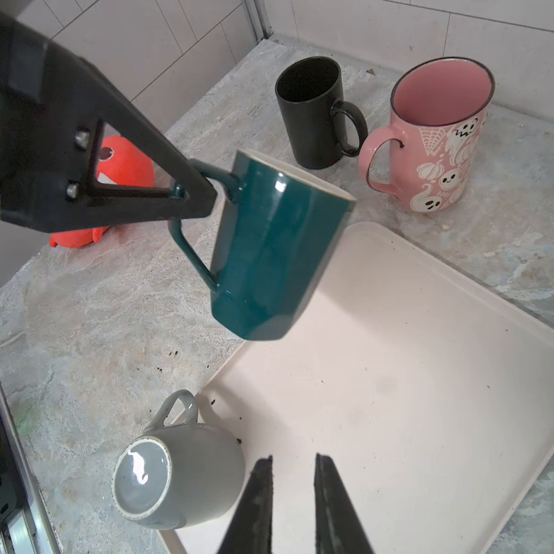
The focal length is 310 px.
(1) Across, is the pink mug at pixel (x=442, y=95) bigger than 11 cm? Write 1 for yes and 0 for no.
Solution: 0
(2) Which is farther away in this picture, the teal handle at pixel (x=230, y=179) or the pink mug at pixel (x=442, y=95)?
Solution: The pink mug.
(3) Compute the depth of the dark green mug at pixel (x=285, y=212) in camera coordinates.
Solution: 18.3 cm.
